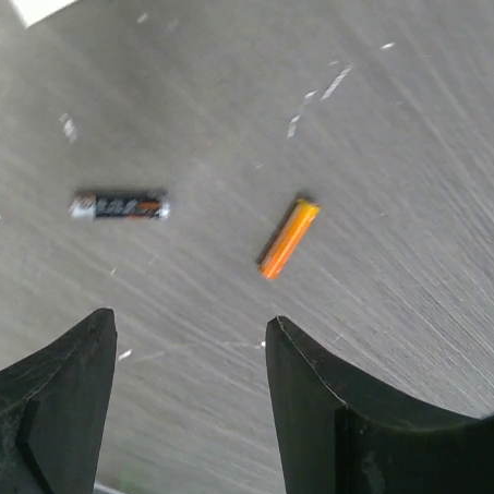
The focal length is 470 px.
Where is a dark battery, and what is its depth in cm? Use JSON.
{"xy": [98, 204], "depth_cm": 20.6}
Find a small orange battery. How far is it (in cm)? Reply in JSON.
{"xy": [303, 213], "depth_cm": 22.4}
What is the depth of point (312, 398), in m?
0.085
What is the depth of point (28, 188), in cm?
19.9
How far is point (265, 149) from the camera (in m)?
0.212
